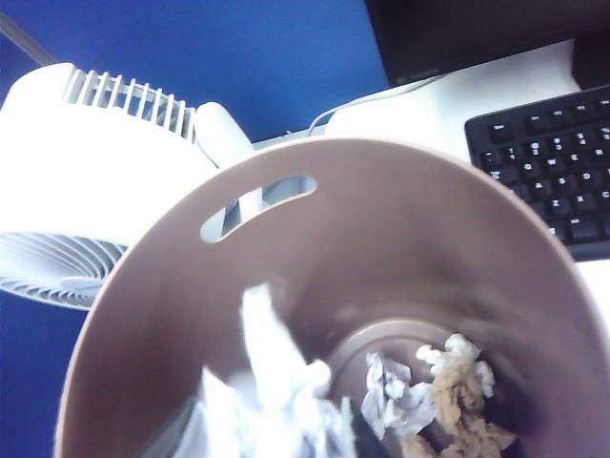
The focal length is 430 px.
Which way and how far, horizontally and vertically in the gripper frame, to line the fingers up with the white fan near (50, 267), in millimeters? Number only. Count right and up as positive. (-193, -107)
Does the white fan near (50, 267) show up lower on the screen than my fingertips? no
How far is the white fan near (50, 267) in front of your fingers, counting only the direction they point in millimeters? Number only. 210
